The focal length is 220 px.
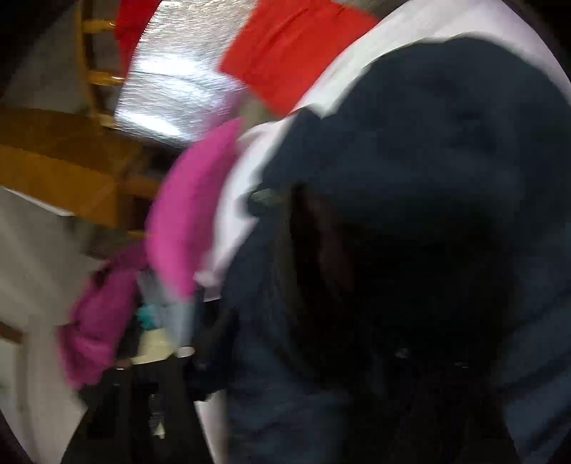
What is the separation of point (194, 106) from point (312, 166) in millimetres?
733

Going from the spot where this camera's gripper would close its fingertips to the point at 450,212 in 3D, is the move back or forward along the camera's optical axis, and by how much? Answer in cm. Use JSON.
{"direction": "back", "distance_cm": 4.1}

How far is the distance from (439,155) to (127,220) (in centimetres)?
110.2

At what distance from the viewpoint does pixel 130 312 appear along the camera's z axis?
586mm

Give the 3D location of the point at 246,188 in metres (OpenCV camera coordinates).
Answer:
(-0.083, -0.122, 0.404)

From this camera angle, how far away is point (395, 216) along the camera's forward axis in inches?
4.61

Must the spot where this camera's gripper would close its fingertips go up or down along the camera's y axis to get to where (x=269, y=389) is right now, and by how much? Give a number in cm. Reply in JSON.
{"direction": "down", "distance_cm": 10.7}

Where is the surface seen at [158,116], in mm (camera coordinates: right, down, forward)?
(-515, -533, 626)

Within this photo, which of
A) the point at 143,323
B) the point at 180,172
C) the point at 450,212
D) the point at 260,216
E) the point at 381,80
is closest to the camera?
the point at 450,212

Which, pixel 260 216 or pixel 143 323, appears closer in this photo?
pixel 260 216

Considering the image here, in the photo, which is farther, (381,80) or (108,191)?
(108,191)

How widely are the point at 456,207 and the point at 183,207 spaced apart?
42.9 centimetres

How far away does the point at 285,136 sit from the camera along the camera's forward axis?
0.239m

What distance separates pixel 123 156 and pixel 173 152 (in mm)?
239

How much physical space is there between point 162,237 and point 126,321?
395 millimetres

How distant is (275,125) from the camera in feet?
1.438

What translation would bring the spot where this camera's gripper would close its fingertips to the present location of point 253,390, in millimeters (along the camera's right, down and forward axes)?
(-43, 126, 88)

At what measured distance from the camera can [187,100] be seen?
606 mm

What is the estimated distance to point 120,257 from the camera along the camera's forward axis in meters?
0.746

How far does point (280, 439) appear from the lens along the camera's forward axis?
0.494 feet

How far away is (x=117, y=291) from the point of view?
0.594 meters

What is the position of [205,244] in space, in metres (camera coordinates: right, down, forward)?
(-0.188, -0.016, 0.469)

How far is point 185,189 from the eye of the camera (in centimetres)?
38.8

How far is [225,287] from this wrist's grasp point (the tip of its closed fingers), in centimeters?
22.7

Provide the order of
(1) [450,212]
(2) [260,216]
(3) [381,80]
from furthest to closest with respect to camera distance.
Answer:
(2) [260,216] → (3) [381,80] → (1) [450,212]

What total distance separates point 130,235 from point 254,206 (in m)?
0.988
